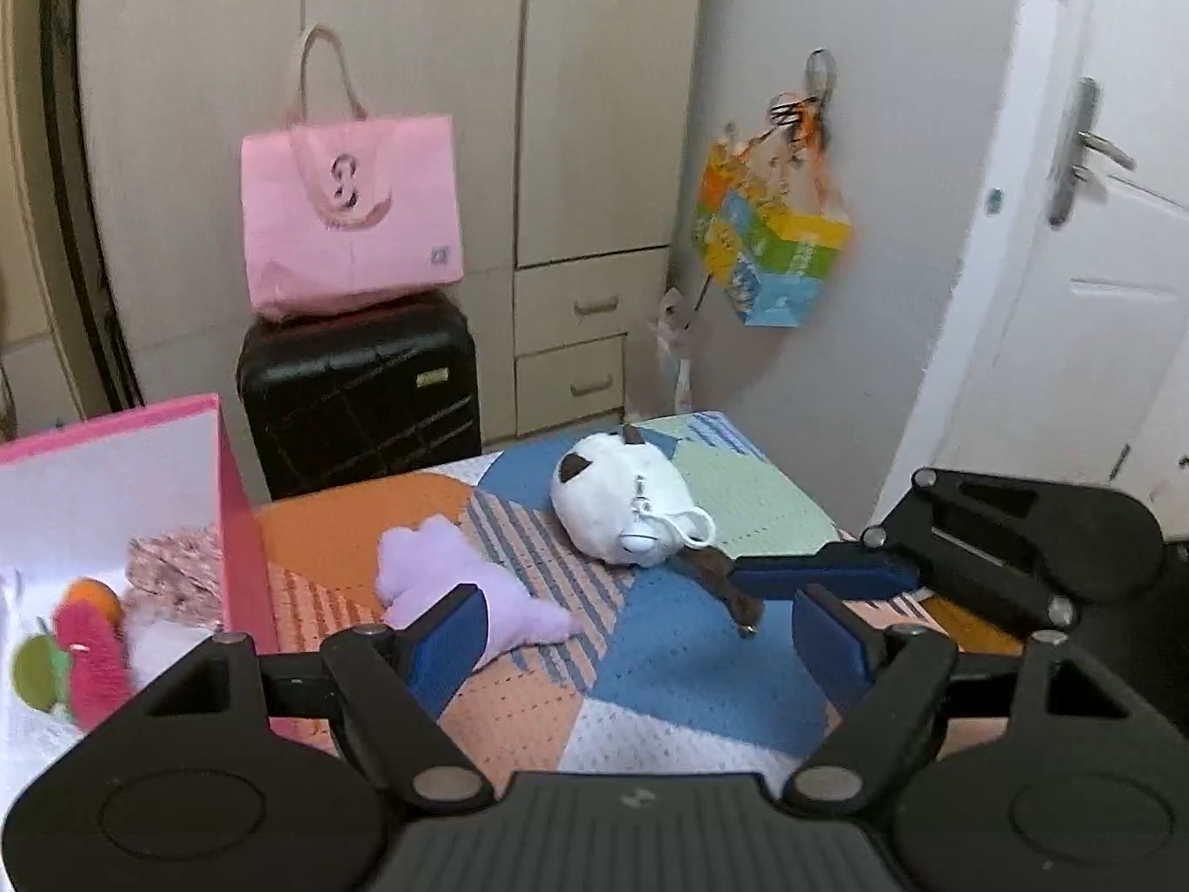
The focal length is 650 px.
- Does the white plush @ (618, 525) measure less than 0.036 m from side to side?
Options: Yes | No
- No
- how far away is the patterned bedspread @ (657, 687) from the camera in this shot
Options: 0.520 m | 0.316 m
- 0.316 m
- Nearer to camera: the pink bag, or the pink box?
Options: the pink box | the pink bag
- the pink box
